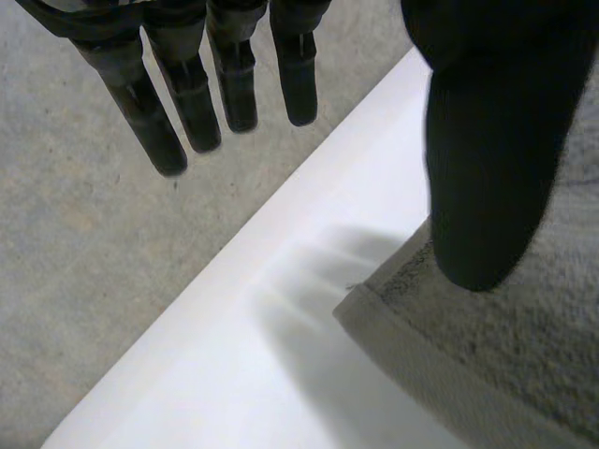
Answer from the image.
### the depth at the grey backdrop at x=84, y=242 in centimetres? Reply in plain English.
Roughly 43.1 cm.

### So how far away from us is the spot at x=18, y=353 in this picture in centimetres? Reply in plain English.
Roughly 41.9 cm from the viewpoint.

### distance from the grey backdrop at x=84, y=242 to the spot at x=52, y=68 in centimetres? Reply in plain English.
Close to 19.5 cm.

